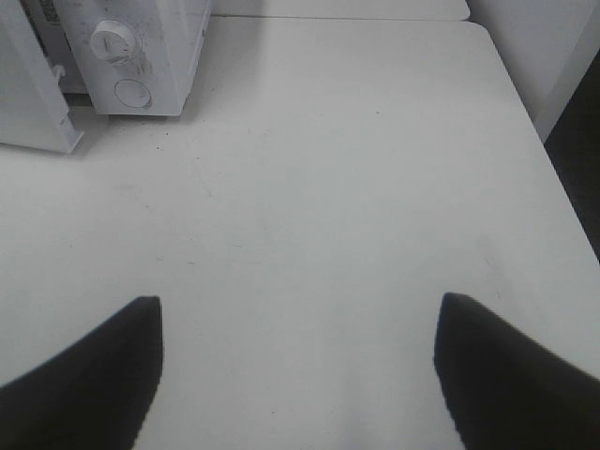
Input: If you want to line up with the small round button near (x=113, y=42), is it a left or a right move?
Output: left
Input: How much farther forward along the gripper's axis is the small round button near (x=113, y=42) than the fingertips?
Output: around 35.8 centimeters
